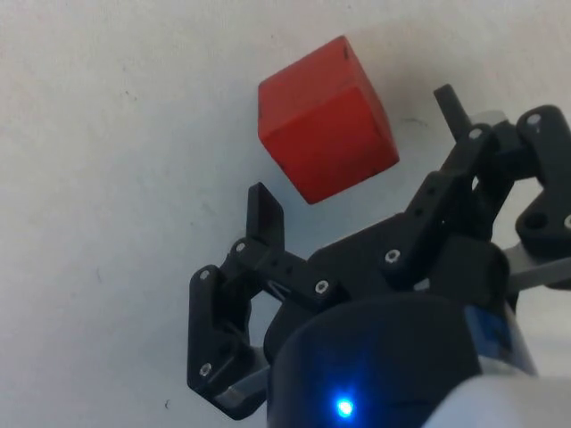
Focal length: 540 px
Given pixel x=429, y=79 and pixel x=32, y=228, return the one closer to the camera. Answer in JSON. -> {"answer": "pixel x=429, y=79"}
Given pixel x=266, y=97 and pixel x=34, y=332, return the one closer to the camera. Answer in JSON. -> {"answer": "pixel x=266, y=97"}
Check: pixel x=410, y=150 nearer than 40 cm to camera? Answer in JSON. -> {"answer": true}
Tell me the distance between the camera and pixel x=197, y=86. Measure in centimetres. Answer in JSON. -> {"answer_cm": 27.7}
Taking depth into account, what's the distance between pixel x=32, y=228 and pixel x=266, y=97, in centimetres? Answer in JSON. -> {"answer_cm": 18.0}
